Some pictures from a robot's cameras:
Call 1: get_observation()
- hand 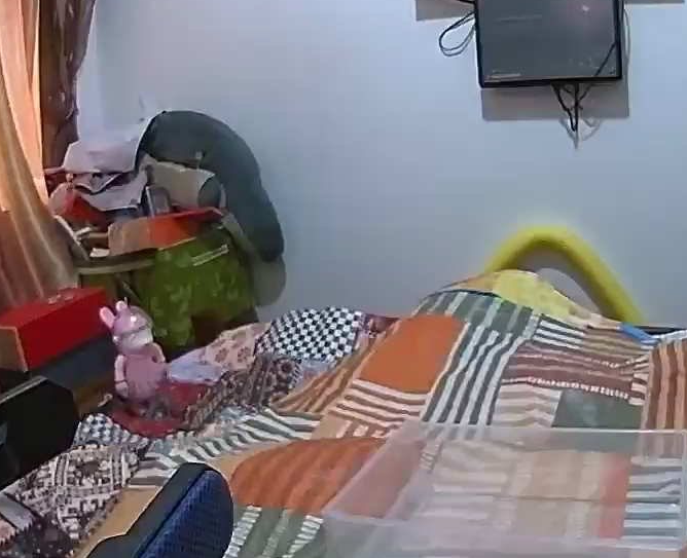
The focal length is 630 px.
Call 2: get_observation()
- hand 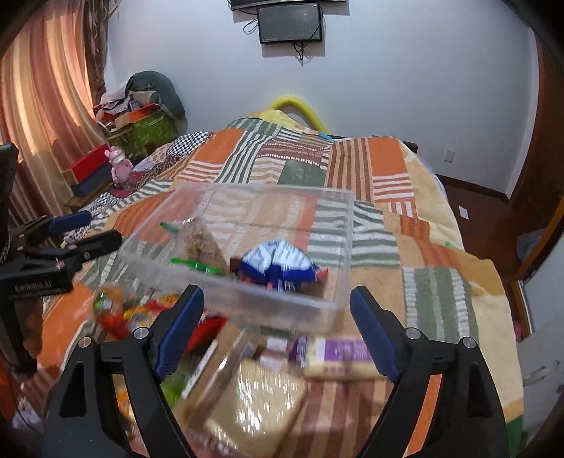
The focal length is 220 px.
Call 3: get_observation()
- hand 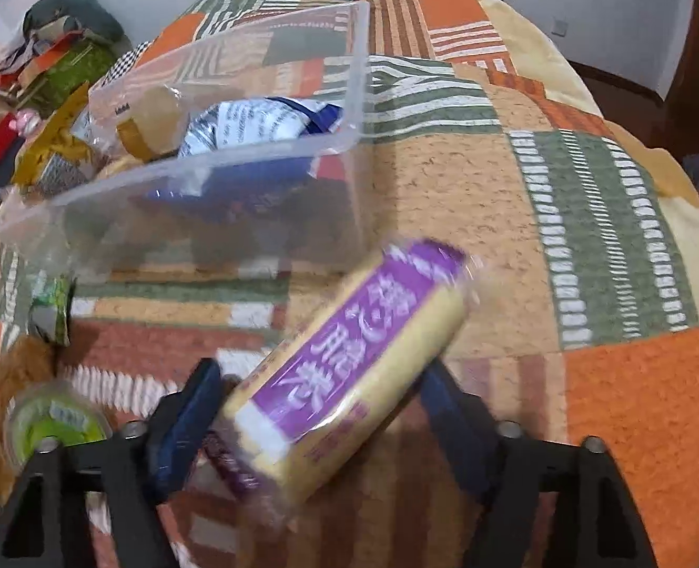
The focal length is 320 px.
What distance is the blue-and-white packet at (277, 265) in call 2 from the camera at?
0.19 metres.
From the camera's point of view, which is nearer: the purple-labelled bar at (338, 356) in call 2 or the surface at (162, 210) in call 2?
The purple-labelled bar at (338, 356) in call 2.
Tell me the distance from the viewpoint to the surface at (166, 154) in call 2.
1.00 metres.
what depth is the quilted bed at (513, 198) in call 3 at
0.14 metres.
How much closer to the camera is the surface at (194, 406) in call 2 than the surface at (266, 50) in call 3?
0.06 metres.
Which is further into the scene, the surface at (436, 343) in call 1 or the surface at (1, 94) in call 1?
The surface at (1, 94) in call 1.
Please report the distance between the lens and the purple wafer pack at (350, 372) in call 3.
0.10 metres.
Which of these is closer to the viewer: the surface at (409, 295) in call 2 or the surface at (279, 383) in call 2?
The surface at (279, 383) in call 2.
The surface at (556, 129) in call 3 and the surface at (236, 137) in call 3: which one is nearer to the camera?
The surface at (236, 137) in call 3.
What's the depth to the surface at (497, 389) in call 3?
0.11 metres.
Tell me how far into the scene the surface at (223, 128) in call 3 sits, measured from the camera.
0.11 metres.
